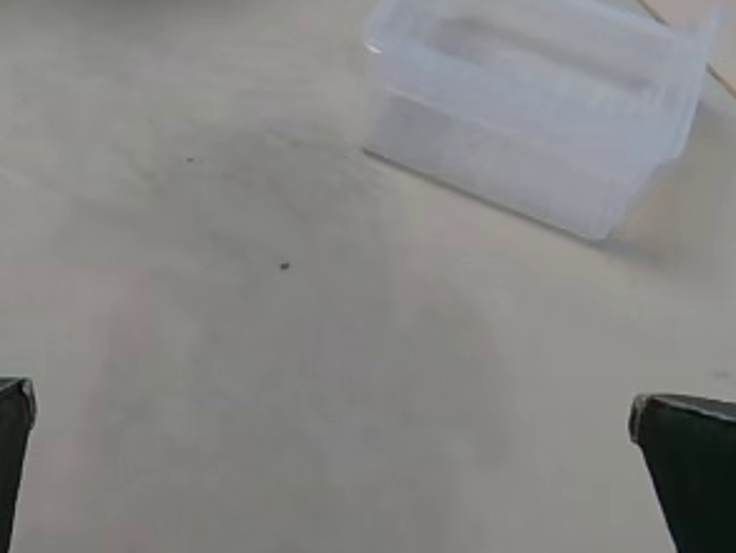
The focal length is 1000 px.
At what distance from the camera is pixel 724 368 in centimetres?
30.5

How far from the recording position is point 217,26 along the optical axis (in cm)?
36.3

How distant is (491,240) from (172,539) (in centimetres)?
14.5

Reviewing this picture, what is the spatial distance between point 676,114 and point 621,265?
0.167 feet

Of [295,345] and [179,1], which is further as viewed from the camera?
[179,1]

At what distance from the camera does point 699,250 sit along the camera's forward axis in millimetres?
338

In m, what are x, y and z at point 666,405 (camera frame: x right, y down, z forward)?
(0.030, 0.013, 0.104)

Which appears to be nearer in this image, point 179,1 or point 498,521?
point 498,521

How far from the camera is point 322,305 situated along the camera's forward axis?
28.6cm

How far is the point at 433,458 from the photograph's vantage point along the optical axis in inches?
10.24

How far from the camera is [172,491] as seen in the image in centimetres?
23.6

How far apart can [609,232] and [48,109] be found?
184mm

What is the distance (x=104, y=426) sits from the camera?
9.58 inches

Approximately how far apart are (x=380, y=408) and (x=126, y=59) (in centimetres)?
15.8

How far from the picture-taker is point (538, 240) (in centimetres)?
32.6

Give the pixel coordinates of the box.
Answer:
(538, 86)

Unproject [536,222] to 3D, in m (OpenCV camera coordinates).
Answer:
(0.053, -0.017, 0.330)
